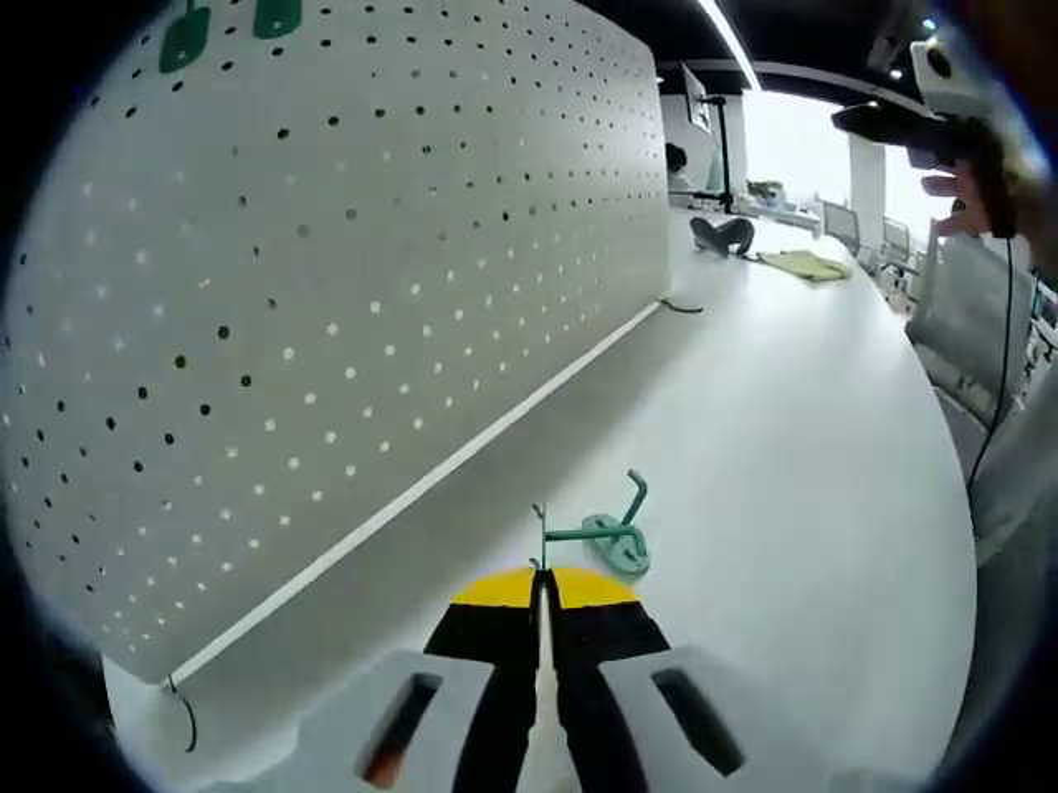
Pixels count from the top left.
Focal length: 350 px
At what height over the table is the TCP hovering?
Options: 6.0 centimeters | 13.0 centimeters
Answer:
6.0 centimeters
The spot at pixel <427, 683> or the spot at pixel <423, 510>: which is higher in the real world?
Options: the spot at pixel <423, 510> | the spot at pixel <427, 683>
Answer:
the spot at pixel <427, 683>
